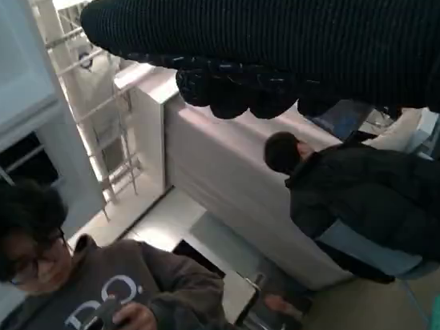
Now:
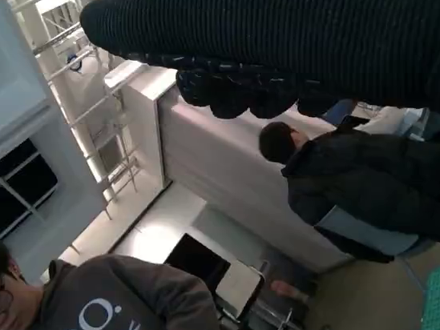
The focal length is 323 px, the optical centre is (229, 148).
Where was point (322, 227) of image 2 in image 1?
[323, 241]
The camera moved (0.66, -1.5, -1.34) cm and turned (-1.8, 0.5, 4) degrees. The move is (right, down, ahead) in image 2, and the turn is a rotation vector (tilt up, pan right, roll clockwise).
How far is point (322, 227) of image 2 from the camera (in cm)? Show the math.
In image 1: (323, 241)
Lens distortion: small
Without the rotation = (323, 241) rotated by (1.8, -0.5, -4) degrees = (325, 223)
Disparity in y = 223 − 227 = -4 px, too small to triangulate
Estimated depth ≈ 104.4 cm
